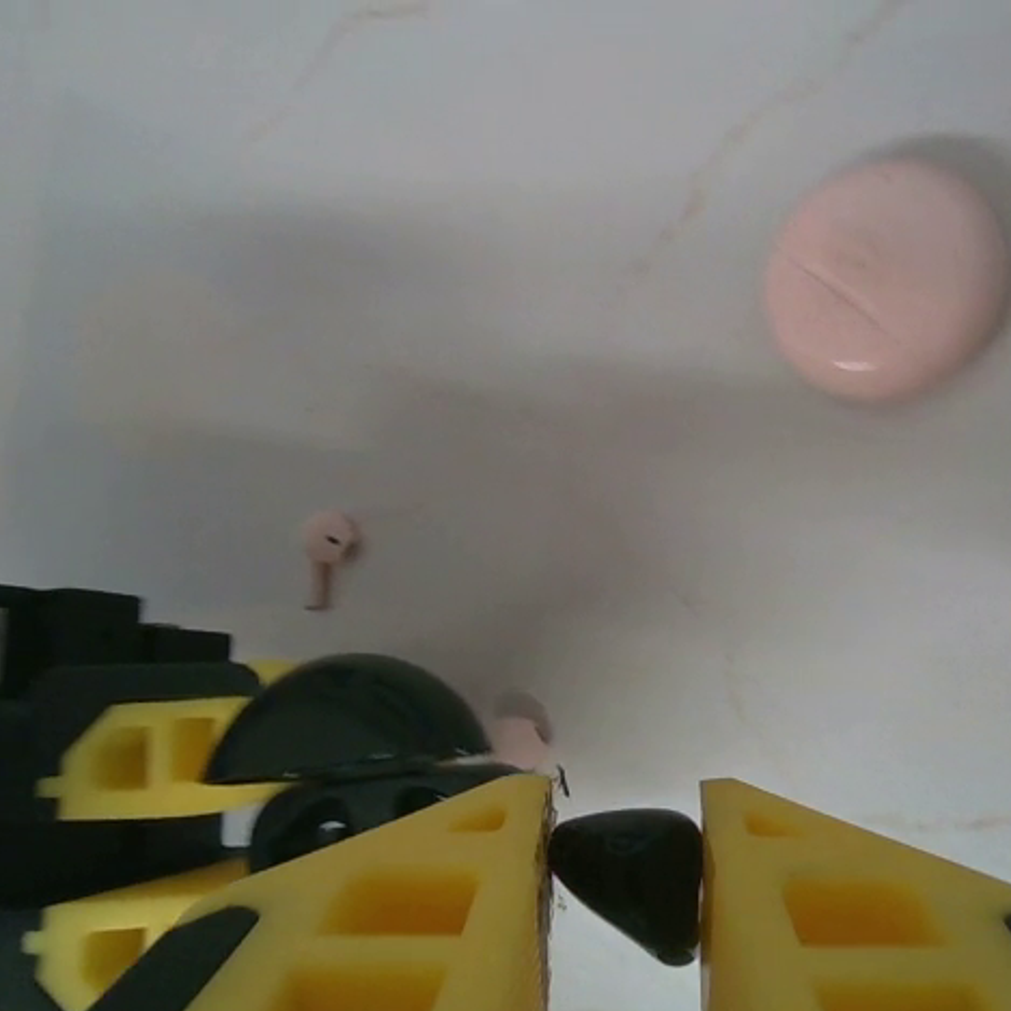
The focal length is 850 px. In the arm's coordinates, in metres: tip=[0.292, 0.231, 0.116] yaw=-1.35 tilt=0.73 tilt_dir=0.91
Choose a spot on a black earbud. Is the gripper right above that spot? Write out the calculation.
Black earbud: at (639, 880)
Where the gripper would land: (628, 820)
Offset right in the picture ~ 0.004 m
Offset up in the picture ~ -0.004 m
Picture right, in the arm's axes = (cos(yaw), sin(yaw)) = (cos(-1.35), sin(-1.35)) = (0.219, -0.976)
Picture up, in the arm's axes = (-sin(yaw), cos(yaw)) = (0.976, 0.219)
Move = offset right * picture right + offset up * picture up = 0.004 * (0.219, -0.976) + (-0.004) * (0.976, 0.219) = (-0.003, -0.005) m
Target = tip + move = (0.292, 0.231) + (-0.003, -0.005) = (0.289, 0.226) m
Distance to move = sqrt((-0.003)**2 + (-0.005)**2) = 0.006 m
Lined up (within 0.02 m)? 0.006 < 0.02, so yes
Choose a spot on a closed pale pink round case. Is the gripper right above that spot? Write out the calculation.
Closed pale pink round case: at (884, 274)
Where the gripper would land: (628, 820)
Offset right in the picture ~ 0.010 m
Offset up in the picture ~ 0.087 m
Picture right, in the arm's axes = (cos(yaw), sin(yaw)) = (cos(-1.35), sin(-1.35)) = (0.219, -0.976)
Picture up, in the arm's axes = (-sin(yaw), cos(yaw)) = (0.976, 0.219)
Move = offset right * picture right + offset up * picture up = 0.010 * (0.219, -0.976) + 0.087 * (0.976, 0.219) = (0.087, 0.009) m
Target = tip + move = (0.292, 0.231) + (0.087, 0.009) = (0.379, 0.240) m
Distance to move = sqrt(0.087**2 + 0.009**2) = 0.087 m
Lined up (within 0.02 m)? 0.087 >= 0.02, so no
